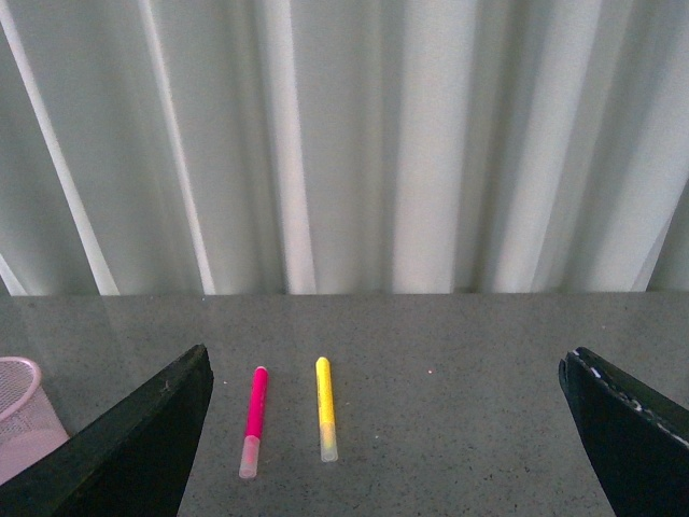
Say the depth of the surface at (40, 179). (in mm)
Approximately 618 millimetres.
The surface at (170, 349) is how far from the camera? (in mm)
Around 548 millimetres.
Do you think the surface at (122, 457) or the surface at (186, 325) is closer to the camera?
It's the surface at (122, 457).
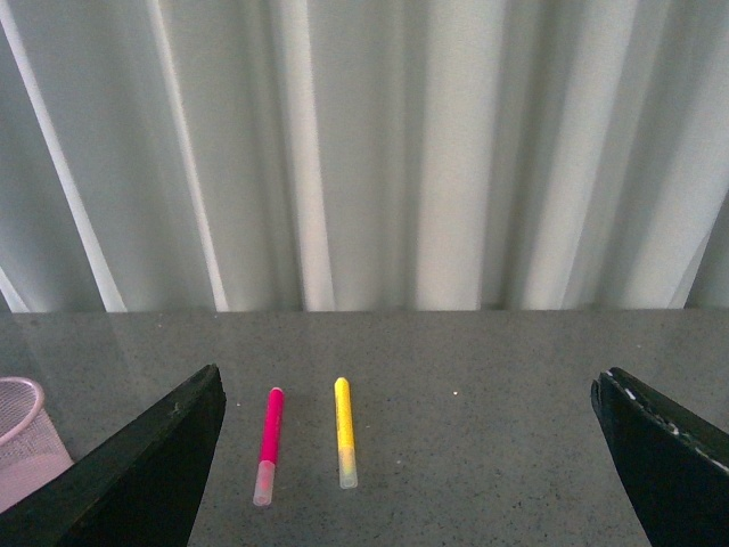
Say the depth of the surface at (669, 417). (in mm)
Approximately 78 millimetres.
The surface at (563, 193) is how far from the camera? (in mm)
Around 548 millimetres.
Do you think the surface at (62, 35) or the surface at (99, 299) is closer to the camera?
It's the surface at (62, 35).
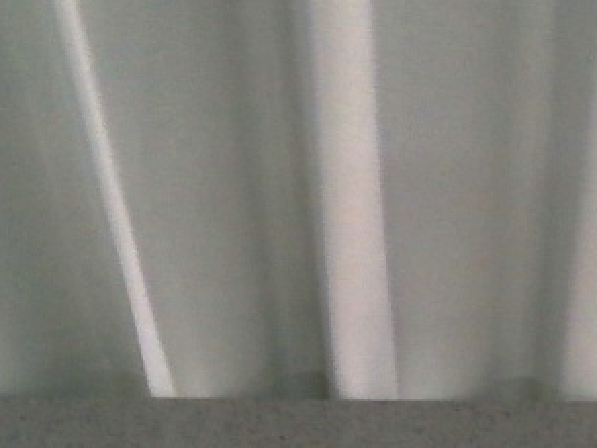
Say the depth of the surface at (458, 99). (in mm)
Approximately 463 millimetres.
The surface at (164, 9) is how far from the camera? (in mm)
Around 470 millimetres.
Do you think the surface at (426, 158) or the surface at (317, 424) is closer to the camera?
It's the surface at (426, 158).
